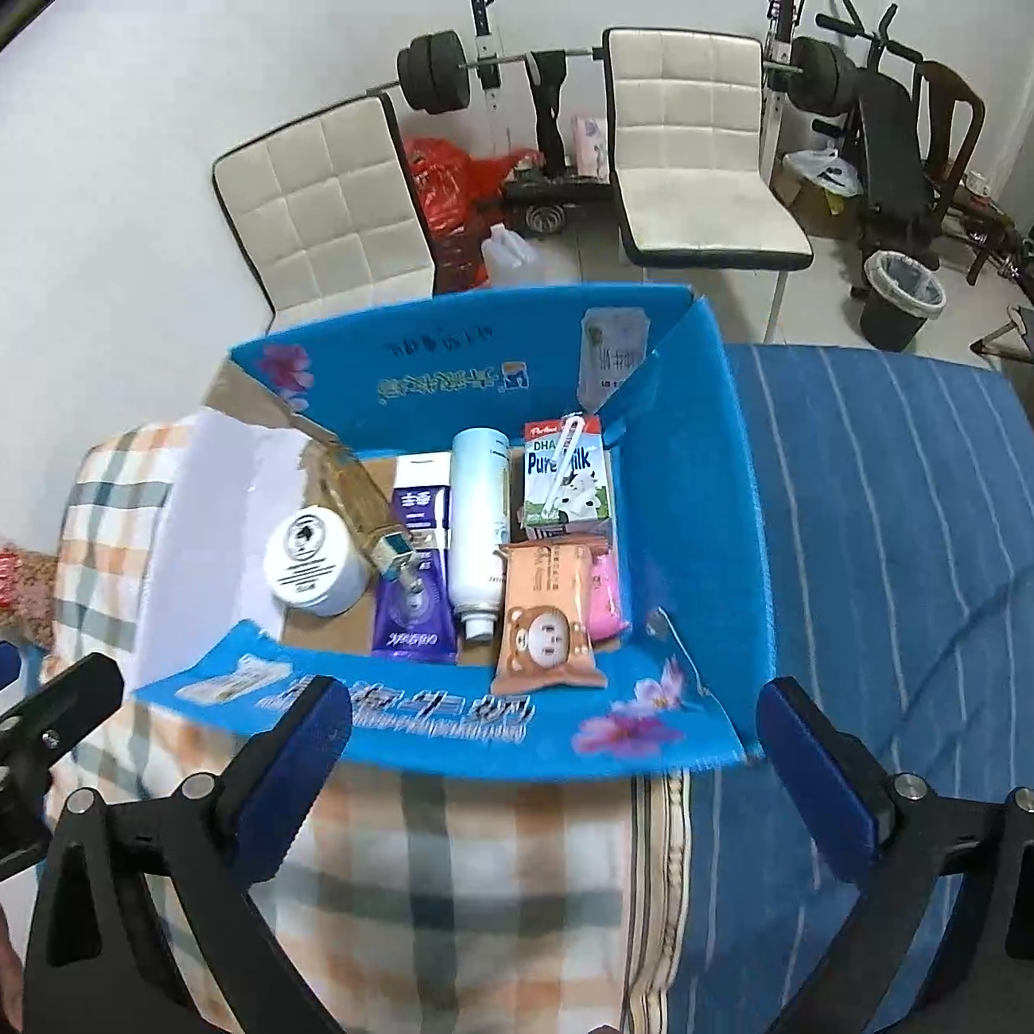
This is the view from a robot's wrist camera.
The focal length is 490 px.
1. Suppose a straight sweep across the picture passes the pale blue bottle located at x=479, y=526 and then the white cream jar. Does it end on the right or left side?
Left
2. Would rotating the camera to the right push the open blue cardboard box located at x=716, y=510 further from the centre of view?
No
